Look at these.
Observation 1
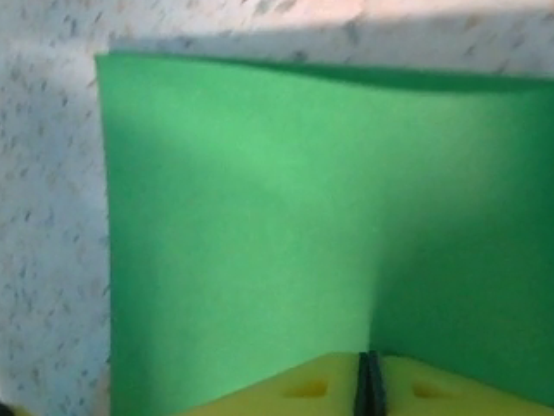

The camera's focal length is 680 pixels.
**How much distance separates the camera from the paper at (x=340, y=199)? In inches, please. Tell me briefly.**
3.7 inches or so.

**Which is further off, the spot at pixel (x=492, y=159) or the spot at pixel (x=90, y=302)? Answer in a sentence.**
That would be the spot at pixel (x=90, y=302).

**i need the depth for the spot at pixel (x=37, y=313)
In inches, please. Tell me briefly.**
6.6 inches or so.

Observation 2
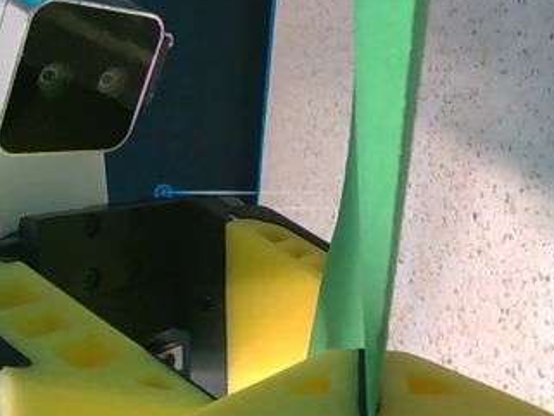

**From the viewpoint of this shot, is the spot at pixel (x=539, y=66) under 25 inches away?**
Yes.

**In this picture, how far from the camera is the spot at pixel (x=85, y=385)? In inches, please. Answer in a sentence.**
I'd estimate 4.9 inches.

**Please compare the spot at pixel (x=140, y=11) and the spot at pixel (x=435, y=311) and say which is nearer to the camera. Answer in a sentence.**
The spot at pixel (x=140, y=11) is in front.

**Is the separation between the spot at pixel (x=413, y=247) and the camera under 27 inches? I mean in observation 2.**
Yes.

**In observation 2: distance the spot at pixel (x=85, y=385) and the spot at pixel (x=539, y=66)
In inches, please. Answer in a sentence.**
They're about 8.3 inches apart.

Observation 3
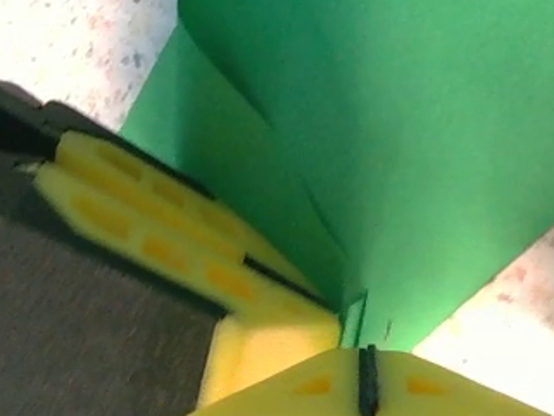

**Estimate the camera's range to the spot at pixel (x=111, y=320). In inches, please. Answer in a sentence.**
It's roughly 3.8 inches from the lens.

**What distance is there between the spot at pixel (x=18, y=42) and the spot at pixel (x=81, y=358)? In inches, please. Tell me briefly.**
Roughly 7.1 inches in a straight line.

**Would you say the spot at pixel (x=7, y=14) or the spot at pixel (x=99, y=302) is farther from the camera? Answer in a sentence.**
The spot at pixel (x=7, y=14) is further away.

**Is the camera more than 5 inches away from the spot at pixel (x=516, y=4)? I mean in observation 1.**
No.

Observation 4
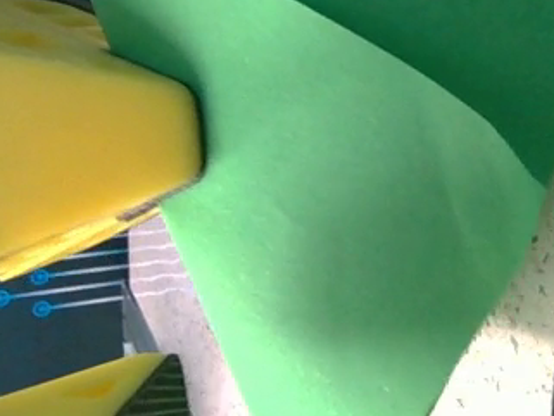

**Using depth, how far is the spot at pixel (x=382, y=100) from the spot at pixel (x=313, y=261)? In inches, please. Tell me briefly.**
Around 1.2 inches.

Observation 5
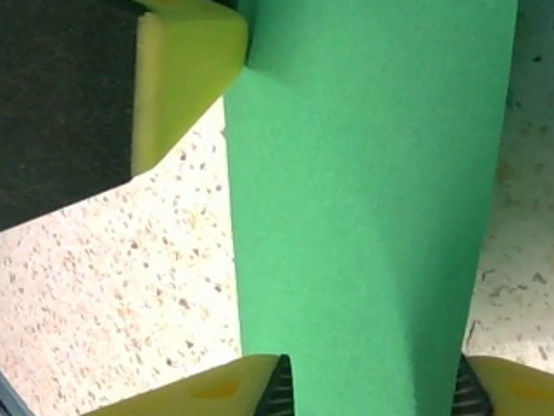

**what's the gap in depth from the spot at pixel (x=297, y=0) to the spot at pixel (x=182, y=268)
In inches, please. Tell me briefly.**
Roughly 2.8 inches farther from the camera.

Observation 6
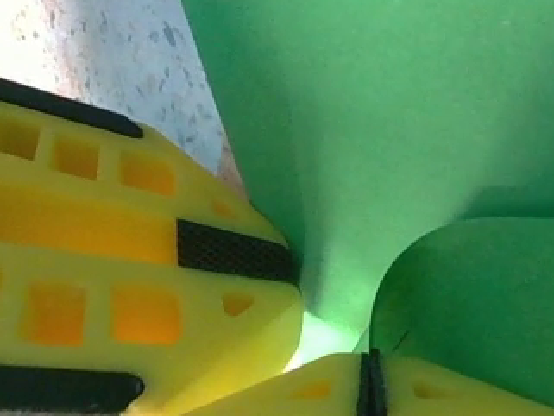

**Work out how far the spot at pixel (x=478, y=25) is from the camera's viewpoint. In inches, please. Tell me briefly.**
Roughly 3.1 inches.

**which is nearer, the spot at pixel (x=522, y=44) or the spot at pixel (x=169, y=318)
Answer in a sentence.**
The spot at pixel (x=522, y=44) is nearer.

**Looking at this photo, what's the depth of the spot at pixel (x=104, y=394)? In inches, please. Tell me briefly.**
Approximately 3.3 inches.

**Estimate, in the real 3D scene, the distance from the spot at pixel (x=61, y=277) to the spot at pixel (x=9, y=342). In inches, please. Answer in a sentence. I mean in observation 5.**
It's about 3.7 inches.

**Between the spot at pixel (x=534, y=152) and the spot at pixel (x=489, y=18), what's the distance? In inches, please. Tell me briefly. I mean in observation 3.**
roughly 0.9 inches

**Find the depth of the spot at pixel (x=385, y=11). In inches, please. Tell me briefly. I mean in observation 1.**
3.5 inches, roughly.

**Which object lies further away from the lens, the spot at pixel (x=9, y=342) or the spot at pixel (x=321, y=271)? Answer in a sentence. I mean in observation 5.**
The farther one is the spot at pixel (x=9, y=342).

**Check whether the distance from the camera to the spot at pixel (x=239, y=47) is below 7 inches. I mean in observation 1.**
Yes.

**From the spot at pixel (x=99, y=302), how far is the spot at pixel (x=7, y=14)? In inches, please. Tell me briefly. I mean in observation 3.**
Roughly 7.5 inches.

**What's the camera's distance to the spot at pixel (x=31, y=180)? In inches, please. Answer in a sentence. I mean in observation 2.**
It's about 7.9 inches away.

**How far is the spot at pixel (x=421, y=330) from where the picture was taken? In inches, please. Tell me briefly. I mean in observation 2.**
Depth: 14.1 inches.

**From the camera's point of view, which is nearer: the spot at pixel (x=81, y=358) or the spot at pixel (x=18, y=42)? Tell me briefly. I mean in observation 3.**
Going with the spot at pixel (x=81, y=358).

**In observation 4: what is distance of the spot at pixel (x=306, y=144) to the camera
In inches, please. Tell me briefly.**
Roughly 4.2 inches.

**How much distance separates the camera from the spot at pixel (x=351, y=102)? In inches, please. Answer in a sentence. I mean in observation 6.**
That's 4.0 inches.

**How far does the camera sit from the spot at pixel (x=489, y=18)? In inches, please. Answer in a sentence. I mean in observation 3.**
Its depth is about 4.1 inches.

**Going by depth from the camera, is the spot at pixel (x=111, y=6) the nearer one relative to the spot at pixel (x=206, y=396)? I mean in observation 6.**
No.

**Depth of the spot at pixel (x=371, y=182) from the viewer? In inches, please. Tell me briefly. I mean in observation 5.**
Maybe 5.3 inches.

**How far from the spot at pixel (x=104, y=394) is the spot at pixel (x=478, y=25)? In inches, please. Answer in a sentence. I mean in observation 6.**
That's roughly 2.5 inches.

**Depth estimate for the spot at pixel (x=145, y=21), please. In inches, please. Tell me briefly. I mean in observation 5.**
Looks like 4.7 inches.

